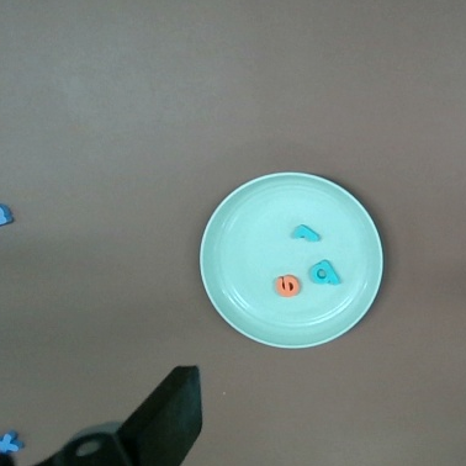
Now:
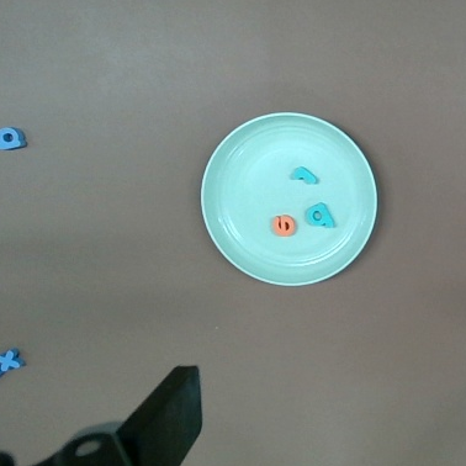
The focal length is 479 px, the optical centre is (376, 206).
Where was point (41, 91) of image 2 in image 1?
[25, 165]
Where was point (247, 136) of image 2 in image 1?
[244, 198]
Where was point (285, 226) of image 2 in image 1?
[289, 286]
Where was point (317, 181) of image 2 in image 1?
[319, 238]
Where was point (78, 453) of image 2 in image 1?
on the gripper
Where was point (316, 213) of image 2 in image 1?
[320, 271]
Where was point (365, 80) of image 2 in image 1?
[362, 133]
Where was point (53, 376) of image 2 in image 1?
hidden
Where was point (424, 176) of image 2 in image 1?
[429, 226]
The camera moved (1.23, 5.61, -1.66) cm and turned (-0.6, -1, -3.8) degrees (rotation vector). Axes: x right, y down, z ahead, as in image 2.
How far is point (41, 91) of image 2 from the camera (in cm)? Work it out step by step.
Same point in image 1: (25, 165)
Lens distortion: too large to triangulate
Depth by eye ≈ 54.2 cm
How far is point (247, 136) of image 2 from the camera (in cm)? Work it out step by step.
Same point in image 1: (244, 198)
Lens distortion: small
Corrected for the turn = (244, 198) rotated by (0.6, 1, 3.8) degrees = (254, 185)
Parallax in y = 185 − 136 = 49 px
Pixels from centre = 185 − 206 = -21 px
Depth = (focal length × move down − pixels from centre × move ahead) / parallax = (479 × 5.61 − (-21) × (-1.66)) / 49 = (2687.19 − 34.86) / 49 = 2652.33 / 49 = 54.1 cm
